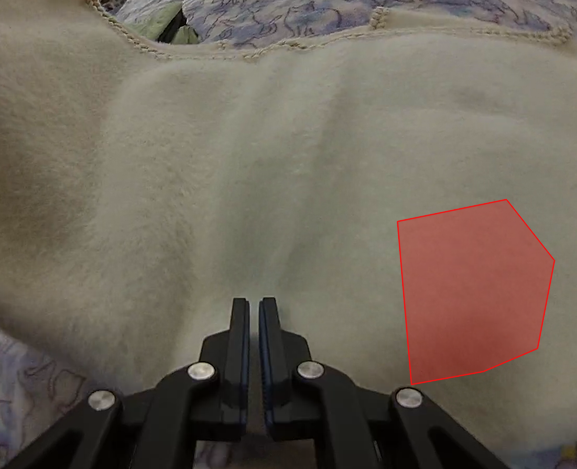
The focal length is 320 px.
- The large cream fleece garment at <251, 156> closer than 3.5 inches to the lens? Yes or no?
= no
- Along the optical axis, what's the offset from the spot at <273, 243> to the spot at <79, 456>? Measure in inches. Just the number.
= -3.8
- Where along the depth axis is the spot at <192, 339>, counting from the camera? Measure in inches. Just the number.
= 4.9
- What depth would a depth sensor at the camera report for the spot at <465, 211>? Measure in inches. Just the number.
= 4.7
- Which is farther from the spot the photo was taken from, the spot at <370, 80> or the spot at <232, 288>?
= spot at <370, 80>
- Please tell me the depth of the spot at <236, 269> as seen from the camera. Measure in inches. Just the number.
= 5.4
